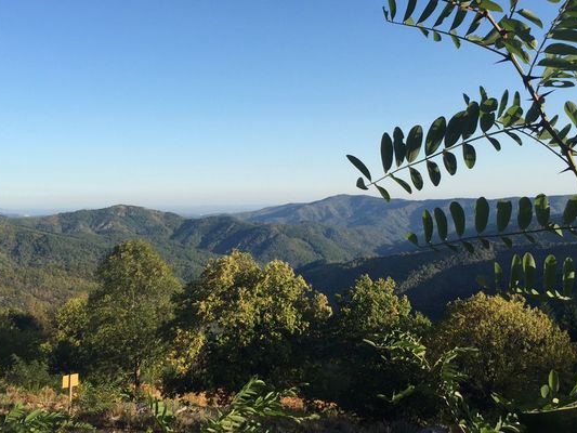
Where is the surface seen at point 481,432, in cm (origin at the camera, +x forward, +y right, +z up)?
(153, 63, -71)

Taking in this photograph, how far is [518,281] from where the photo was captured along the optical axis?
1594mm

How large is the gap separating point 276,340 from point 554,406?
16701 mm

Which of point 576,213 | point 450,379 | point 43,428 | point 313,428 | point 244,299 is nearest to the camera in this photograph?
point 576,213

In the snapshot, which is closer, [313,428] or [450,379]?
[450,379]

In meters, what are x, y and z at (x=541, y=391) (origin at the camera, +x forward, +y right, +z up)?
(1.56, 0.84, -0.58)

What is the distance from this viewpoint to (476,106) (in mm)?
1429

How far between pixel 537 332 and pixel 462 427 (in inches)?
723

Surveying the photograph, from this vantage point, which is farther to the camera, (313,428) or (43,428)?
(313,428)

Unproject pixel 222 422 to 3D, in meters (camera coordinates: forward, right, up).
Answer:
(1.63, -0.24, -0.74)

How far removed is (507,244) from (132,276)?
26112 mm

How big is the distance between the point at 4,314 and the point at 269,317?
161 ft

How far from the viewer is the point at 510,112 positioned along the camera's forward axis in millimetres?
1541

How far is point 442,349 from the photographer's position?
56.5 feet

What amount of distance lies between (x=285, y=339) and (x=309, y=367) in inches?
56.8

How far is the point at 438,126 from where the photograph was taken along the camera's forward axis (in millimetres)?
1453

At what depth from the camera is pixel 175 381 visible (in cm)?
1844

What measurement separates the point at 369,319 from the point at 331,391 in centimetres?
315

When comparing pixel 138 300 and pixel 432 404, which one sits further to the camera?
pixel 138 300

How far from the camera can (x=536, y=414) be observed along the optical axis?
1707 millimetres

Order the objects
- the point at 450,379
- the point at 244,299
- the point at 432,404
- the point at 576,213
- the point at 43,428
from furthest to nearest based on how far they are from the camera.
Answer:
the point at 244,299
the point at 432,404
the point at 43,428
the point at 450,379
the point at 576,213

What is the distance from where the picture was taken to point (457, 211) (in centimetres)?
157

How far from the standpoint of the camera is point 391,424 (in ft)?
44.5
